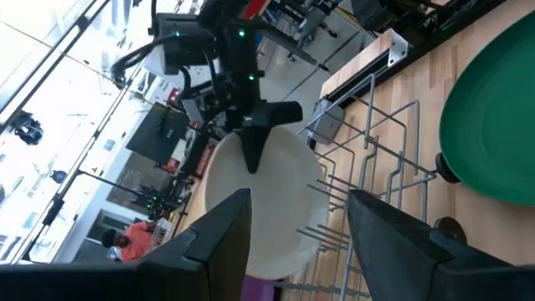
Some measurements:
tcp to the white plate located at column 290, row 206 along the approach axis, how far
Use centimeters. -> 32.4
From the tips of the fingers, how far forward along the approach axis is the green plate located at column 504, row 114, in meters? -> 0.265
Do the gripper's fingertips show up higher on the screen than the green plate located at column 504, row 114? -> no
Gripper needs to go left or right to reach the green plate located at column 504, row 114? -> right
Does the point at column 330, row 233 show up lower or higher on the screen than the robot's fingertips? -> lower
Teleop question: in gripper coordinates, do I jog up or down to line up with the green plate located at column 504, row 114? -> down
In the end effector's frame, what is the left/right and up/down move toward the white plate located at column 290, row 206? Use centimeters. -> right: 1.6, then down: 19.5
